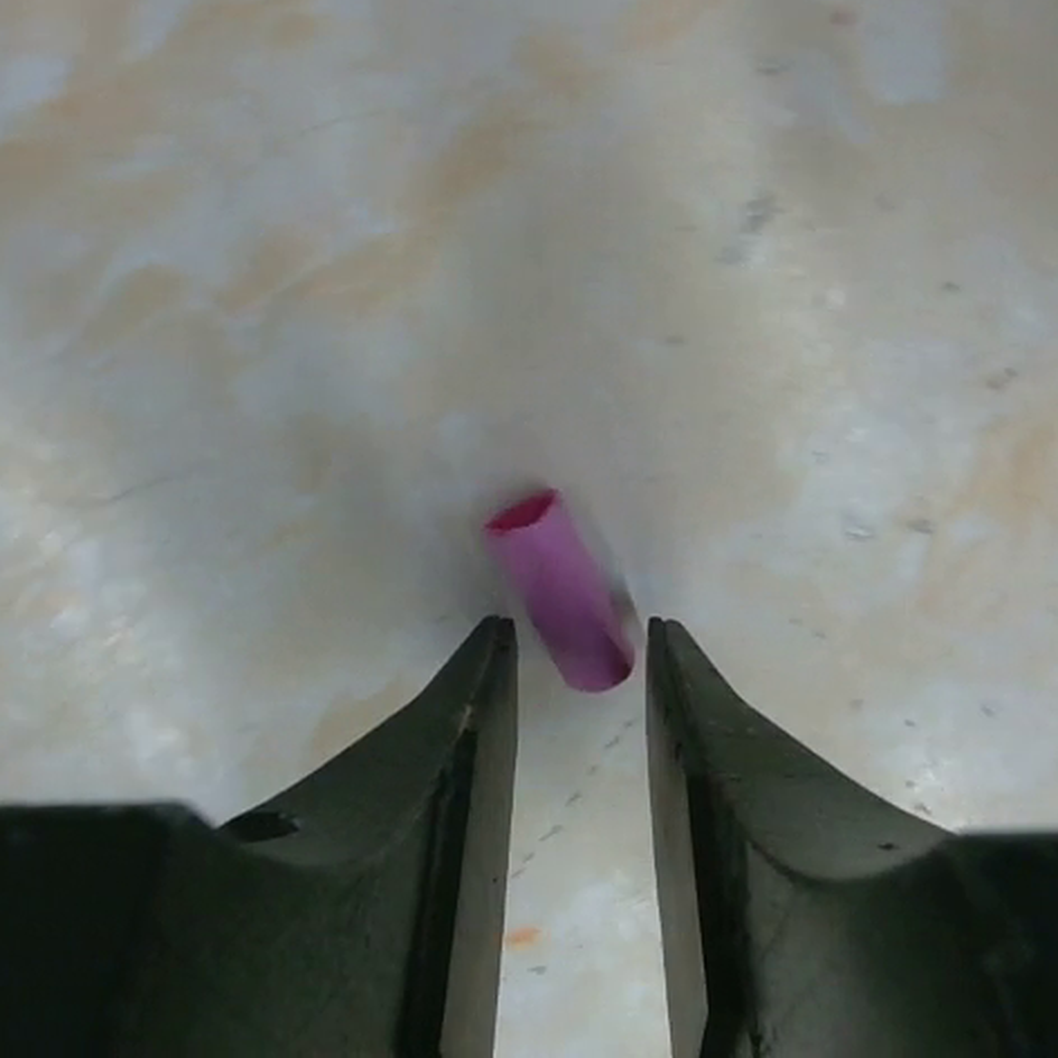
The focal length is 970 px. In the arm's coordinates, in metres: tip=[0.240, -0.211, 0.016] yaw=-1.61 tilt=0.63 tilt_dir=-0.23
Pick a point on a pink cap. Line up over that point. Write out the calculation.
Pink cap: pixel (534, 543)
Going straight down, the gripper lands at: (579, 642)
Error right in the image ≈ -0.007 m
Error up in the image ≈ 0.016 m
Image right, in the arm's axes = (cos(yaw), sin(yaw)) = (cos(-1.61), sin(-1.61)) = (-0.039, -0.999)
Image up, in the arm's axes = (-sin(yaw), cos(yaw)) = (0.999, -0.039)
Move = error right × image right + error up × image up = -0.007 × (-0.039, -0.999) + 0.016 × (0.999, -0.039) = (0.016, 0.006) m
New position = tip + move = (0.240, -0.211) + (0.016, 0.006) = (0.256, -0.205) m
Distance to move = √(0.016² + 0.006²) = 0.017 m
Lined up before the move (within 0.02 m)? 0.017 < 0.02, so yes
